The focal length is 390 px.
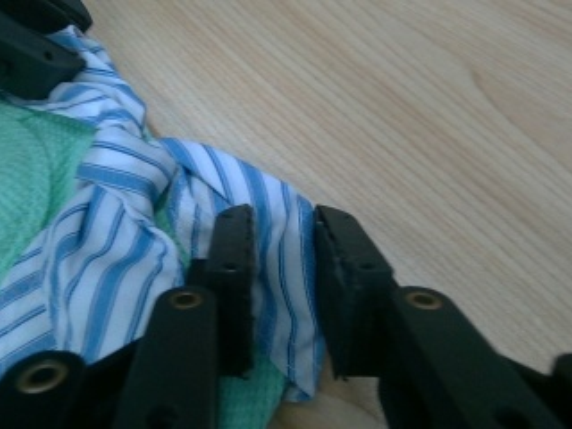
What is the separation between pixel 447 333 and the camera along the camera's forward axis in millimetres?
61

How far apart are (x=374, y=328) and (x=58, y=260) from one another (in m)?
0.065

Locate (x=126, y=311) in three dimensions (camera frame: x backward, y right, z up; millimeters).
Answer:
(-75, -32, -19)

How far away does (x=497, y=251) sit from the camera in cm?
11.4

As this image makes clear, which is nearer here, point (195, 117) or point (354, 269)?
point (354, 269)

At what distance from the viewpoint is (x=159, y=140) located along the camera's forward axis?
98 mm

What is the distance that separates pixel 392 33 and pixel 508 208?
0.069 meters

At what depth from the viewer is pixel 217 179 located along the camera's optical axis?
0.094 m

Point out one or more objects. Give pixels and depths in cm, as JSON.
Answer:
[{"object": "striped cloth", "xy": [277, 260], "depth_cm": 8.7}]

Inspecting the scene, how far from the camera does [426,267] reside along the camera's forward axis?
4.43 inches

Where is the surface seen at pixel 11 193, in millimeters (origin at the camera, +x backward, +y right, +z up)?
(-106, -80, 6)

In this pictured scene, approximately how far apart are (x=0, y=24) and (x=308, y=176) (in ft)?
0.322

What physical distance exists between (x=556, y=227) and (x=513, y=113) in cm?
3.7

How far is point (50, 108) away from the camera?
11.5cm

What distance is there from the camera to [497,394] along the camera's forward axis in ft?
0.165

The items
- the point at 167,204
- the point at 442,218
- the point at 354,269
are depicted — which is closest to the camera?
the point at 354,269

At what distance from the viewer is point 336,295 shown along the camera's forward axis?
0.242 feet
